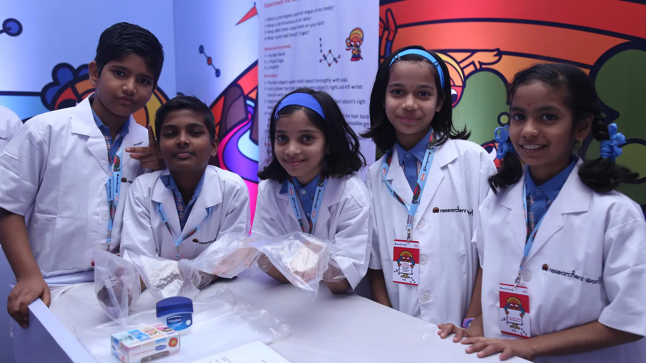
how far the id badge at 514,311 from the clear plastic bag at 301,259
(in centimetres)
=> Roughly 41.3 centimetres
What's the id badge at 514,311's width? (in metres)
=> Roughly 0.054 metres
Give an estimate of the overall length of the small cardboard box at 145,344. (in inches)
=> Roughly 4.2 inches
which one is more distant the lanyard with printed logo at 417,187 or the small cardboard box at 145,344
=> The lanyard with printed logo
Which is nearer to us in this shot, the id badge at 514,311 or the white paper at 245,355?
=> The white paper
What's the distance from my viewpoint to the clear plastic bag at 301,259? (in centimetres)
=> Roughly 107.9 centimetres
